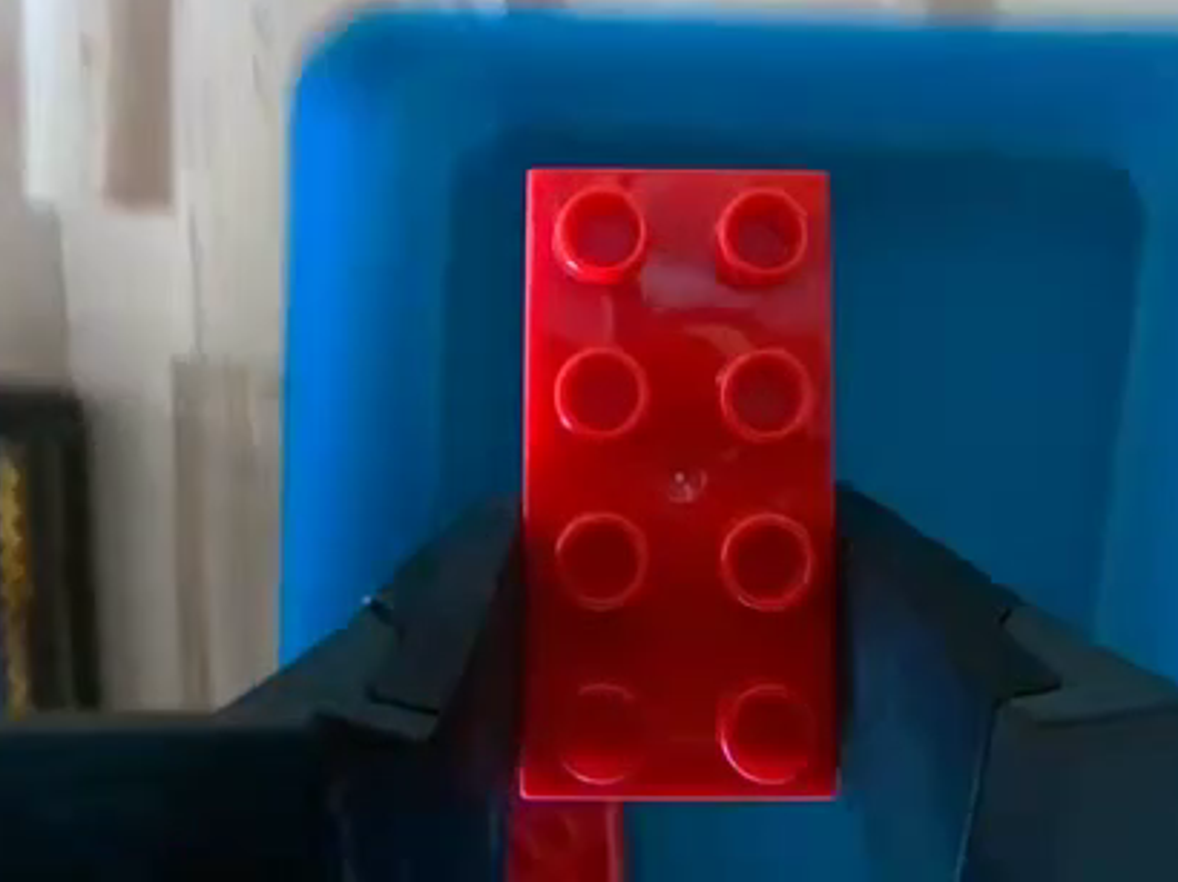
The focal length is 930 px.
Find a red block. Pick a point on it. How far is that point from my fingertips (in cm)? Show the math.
Where the fingertips would meet: pixel (670, 536), depth ≈ 11.0 cm
Red block: pixel (676, 507), depth ≈ 9.0 cm
Ahead = object depth − fingertip depth = 9.0 − 11.0 = -2.0 cm
Right of the fingertips ≈ -0.1 cm
Down from the fingertips ≈ -0.6 cm
Total distance = √(ahead² + right² + down²) = √((-2.0)² + (-0.1)² + (-0.6)²) = 2.1 cm
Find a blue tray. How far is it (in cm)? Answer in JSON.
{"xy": [1116, 193], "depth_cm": 21.1}
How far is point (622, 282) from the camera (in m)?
0.09
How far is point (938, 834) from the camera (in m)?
0.07
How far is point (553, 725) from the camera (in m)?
0.09
